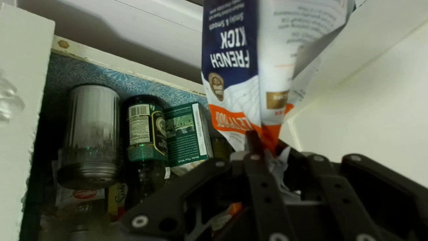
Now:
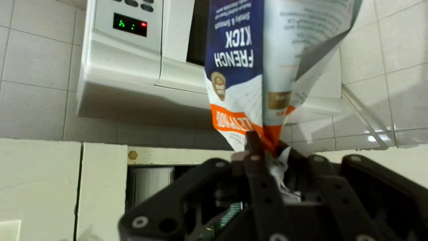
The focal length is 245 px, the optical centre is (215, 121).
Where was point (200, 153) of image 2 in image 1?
[145, 68]
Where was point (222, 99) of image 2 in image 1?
moved
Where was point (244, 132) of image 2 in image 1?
moved
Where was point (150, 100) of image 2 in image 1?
[90, 26]
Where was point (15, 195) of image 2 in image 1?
out of view
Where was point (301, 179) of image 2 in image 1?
on the gripper
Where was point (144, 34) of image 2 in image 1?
out of view
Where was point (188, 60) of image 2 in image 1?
out of view
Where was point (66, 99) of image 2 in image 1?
hidden
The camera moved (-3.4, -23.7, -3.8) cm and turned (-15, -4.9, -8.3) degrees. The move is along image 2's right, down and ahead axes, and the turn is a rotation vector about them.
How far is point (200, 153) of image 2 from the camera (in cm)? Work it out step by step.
Match in image 1: (145, 68)
Lens distortion: small
With the camera's turn undone = (145, 68) rotated by (15, 4.9, 8.3) degrees = (175, -12)
Disparity in y = -12 - 153 = -165 px
Pixels from centre = -12 - 121 = -133 px
Depth = (focal length * move down - pixels from centre * move ahead) / disparity = (245 * (-23.7) - (-133) * (-3.8)) / (-165) = (-5806.5 - 505.4) / (-165) = -6311.9 / (-165) = 38.3 cm
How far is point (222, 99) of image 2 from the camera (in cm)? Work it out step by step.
Match in image 1: it moved, so can't triangulate
Depth by eye ≈ 16.8 cm
